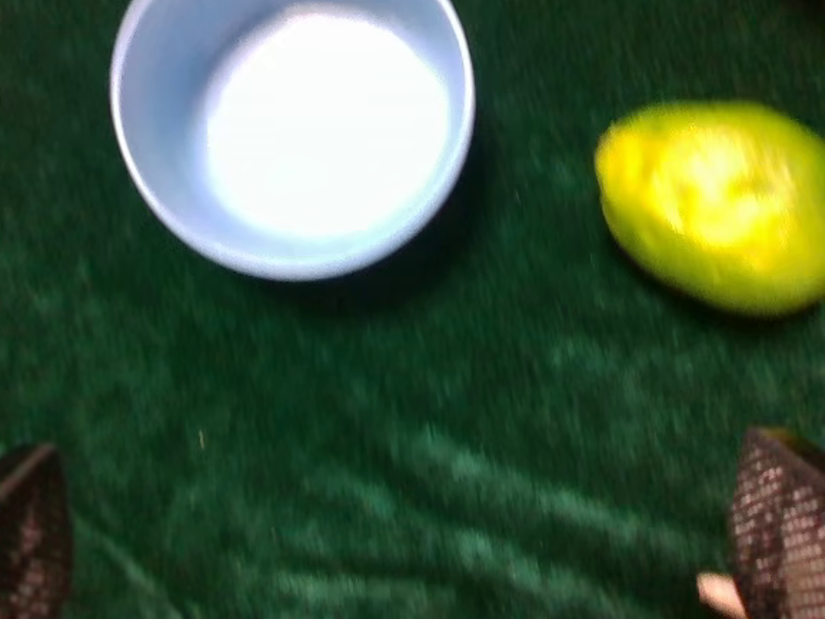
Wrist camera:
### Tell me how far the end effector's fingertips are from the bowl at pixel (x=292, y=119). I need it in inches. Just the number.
9

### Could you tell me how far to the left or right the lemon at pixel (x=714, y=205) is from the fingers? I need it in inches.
4 right

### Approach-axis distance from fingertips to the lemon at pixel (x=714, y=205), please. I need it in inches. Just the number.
6

